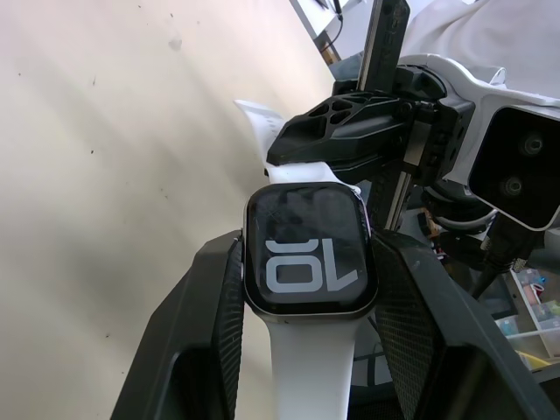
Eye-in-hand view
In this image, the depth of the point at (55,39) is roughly 16.7 centimetres.
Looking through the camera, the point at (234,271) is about 8.5 centimetres away.
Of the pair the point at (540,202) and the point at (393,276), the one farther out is the point at (540,202).
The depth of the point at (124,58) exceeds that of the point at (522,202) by 7.1 centimetres.
